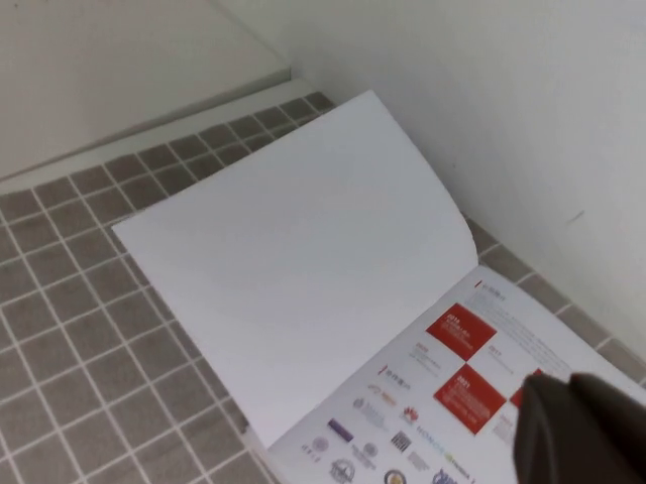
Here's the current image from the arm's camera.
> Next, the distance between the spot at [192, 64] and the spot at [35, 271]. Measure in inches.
About 15.9 inches
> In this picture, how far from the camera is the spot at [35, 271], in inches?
About 23.6 inches
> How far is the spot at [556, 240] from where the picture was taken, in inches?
About 21.9 inches
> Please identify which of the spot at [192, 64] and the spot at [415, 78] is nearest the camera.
The spot at [415, 78]
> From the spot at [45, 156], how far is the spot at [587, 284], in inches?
About 23.8 inches
